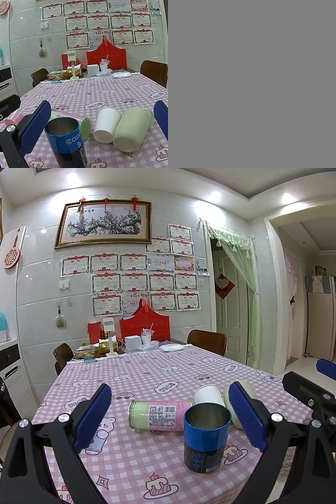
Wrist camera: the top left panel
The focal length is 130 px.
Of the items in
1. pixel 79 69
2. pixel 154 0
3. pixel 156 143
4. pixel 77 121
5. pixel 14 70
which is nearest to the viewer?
pixel 77 121

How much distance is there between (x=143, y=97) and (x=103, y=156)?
37.4cm

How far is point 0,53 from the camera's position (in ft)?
4.853

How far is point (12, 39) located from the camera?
1.479 m

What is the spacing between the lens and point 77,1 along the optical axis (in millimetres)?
1312

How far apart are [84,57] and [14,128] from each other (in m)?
1.453

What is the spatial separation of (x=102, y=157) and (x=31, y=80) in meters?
1.541

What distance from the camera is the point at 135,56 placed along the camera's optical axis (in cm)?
145.0

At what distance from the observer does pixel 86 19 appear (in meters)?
1.368

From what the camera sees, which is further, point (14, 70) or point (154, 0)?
point (14, 70)

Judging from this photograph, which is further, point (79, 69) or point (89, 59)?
point (89, 59)

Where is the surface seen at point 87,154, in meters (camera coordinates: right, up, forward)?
(0.002, -0.173, 0.280)

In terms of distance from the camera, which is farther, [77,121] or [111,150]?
[111,150]

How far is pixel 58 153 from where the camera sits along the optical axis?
8.27 inches

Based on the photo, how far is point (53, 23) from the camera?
140.1 centimetres

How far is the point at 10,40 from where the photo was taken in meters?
1.484

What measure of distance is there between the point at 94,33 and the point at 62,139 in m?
1.393

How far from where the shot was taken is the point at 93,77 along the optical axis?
105.9cm

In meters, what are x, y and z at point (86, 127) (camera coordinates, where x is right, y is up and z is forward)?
(0.004, -0.118, 0.334)

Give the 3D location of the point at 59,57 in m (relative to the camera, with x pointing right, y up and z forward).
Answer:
(-0.294, 0.304, 1.507)

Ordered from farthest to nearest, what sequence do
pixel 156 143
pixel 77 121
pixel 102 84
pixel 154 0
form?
1. pixel 154 0
2. pixel 102 84
3. pixel 156 143
4. pixel 77 121

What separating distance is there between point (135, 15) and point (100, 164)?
1575 mm

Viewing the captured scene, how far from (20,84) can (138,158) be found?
1.723 meters
